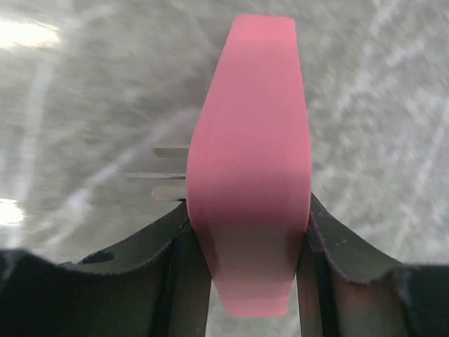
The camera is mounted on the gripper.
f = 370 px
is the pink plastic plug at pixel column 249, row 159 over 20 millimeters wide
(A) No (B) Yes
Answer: B
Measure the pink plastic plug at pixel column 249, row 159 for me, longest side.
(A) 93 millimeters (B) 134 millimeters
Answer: B
